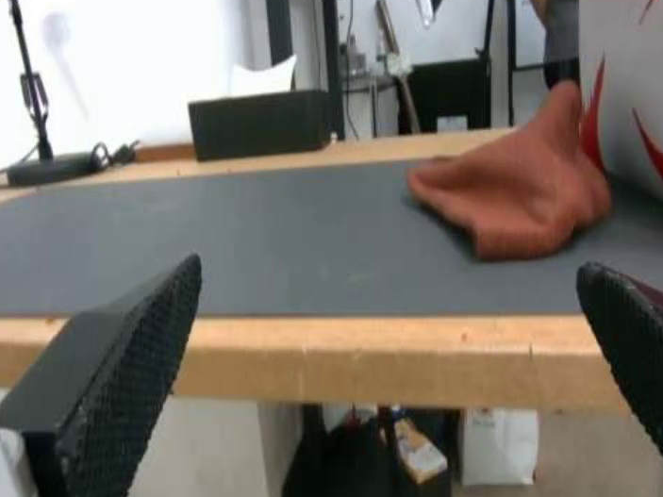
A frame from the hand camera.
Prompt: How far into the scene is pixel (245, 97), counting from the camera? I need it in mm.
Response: 788 millimetres.

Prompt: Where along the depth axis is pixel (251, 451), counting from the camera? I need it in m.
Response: 1.083 metres.

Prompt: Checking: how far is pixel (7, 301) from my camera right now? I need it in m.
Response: 0.294 metres.

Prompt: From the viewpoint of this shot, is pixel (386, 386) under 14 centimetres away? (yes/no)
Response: No.

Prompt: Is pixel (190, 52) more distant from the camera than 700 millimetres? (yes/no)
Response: Yes.

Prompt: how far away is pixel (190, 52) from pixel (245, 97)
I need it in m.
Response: 0.198 metres.

